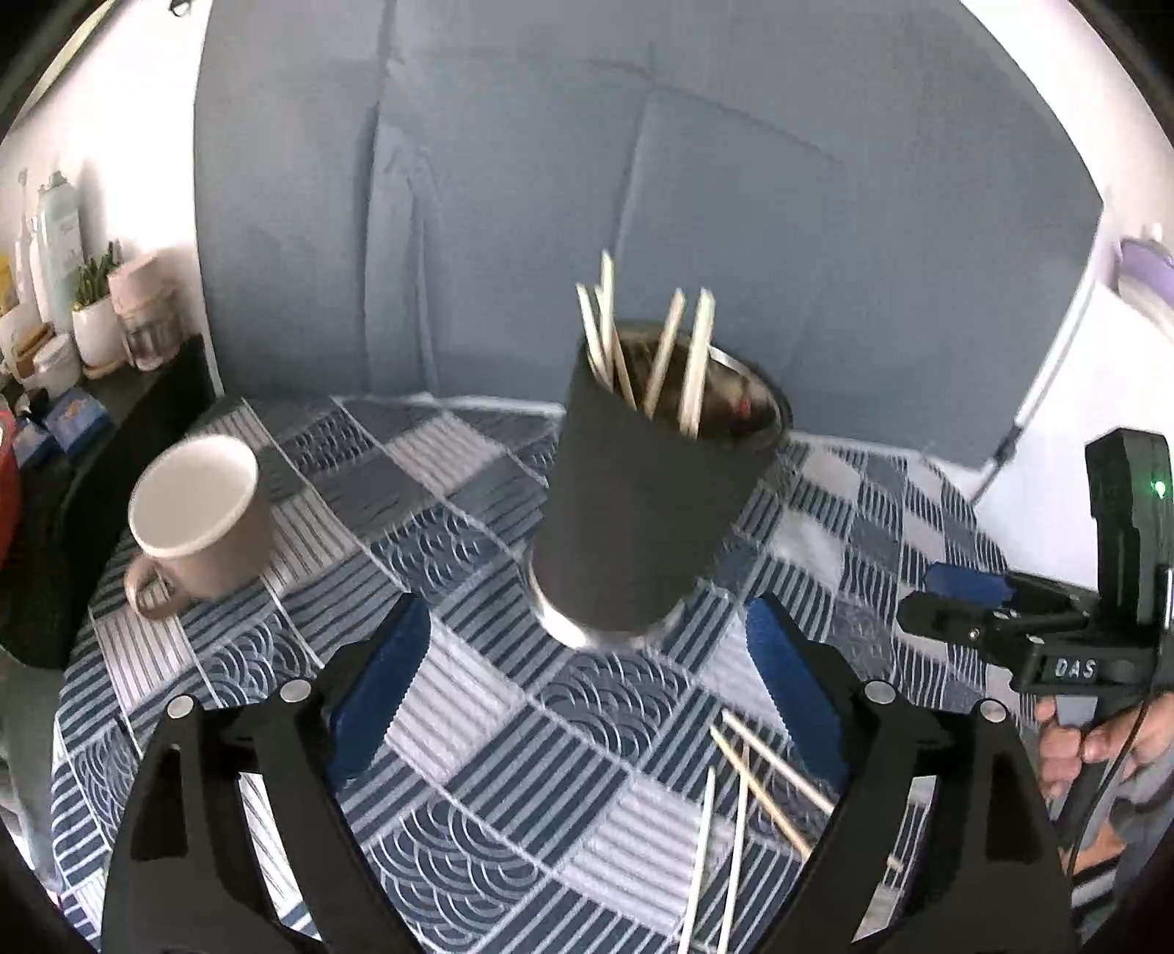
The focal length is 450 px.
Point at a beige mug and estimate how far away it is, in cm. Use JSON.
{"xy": [197, 514], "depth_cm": 20.8}
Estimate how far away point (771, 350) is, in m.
0.41
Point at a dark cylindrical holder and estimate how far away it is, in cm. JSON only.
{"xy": [642, 505], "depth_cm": 19.3}
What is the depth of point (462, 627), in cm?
25.6
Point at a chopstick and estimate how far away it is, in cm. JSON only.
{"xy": [711, 780], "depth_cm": 20.9}
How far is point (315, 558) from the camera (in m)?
0.26
